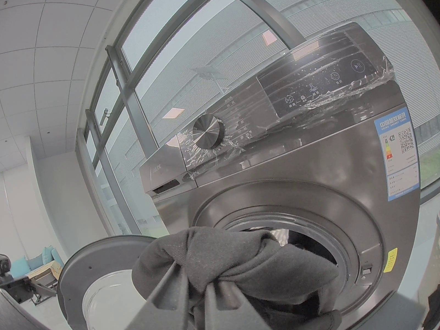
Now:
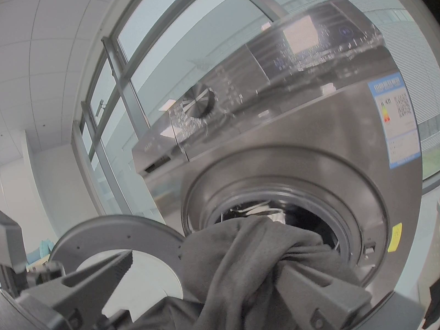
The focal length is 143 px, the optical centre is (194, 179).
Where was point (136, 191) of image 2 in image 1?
[140, 199]
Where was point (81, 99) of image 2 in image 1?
[86, 107]
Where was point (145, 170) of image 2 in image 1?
[154, 190]
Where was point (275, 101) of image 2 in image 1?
[284, 137]
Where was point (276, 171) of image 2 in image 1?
[281, 202]
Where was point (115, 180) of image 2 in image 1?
[119, 188]
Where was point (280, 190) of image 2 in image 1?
[284, 219]
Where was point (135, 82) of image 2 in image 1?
[139, 92]
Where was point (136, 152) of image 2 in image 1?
[144, 171]
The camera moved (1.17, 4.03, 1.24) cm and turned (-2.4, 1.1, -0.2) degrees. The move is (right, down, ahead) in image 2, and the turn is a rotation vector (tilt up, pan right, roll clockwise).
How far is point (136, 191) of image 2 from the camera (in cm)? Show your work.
In image 1: (140, 199)
Lens distortion: small
Without the rotation = (140, 199) rotated by (2.4, -1.1, 0.2) degrees = (137, 193)
Shift in y = 193 - 191 = 2 px, too small to triangulate
Depth ≈ 212.5 cm
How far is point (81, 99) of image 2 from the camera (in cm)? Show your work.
In image 1: (86, 107)
Lens distortion: too large to triangulate
Depth ≈ 221.9 cm
